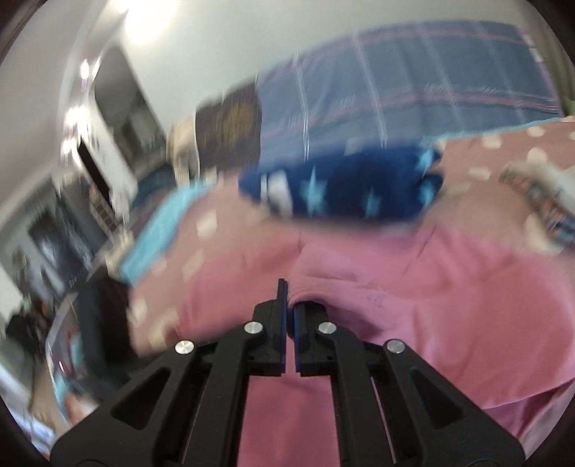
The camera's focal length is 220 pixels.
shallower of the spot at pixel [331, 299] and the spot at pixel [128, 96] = spot at pixel [331, 299]
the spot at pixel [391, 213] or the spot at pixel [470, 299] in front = spot at pixel [470, 299]
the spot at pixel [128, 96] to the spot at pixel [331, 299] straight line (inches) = 162
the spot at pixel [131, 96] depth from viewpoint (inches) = 97
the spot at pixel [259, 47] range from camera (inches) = 35
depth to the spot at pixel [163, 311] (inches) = 12
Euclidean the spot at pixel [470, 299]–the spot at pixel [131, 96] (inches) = 167
